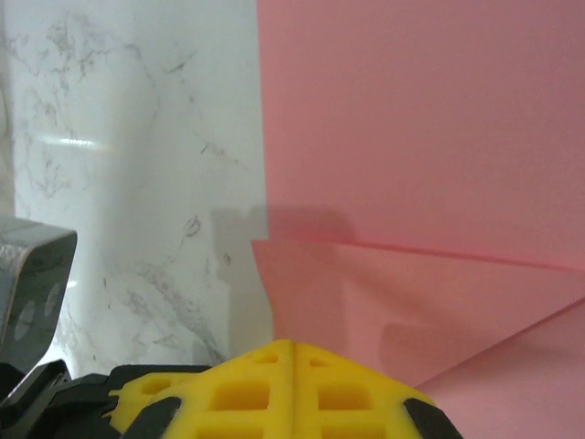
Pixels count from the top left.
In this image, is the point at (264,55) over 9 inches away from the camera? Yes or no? no
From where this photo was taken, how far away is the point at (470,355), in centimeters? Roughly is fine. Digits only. 9
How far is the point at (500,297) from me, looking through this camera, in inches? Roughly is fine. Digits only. 3
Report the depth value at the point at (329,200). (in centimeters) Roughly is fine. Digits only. 11
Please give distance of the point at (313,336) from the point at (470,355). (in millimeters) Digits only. 52
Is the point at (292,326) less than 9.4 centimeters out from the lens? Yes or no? no
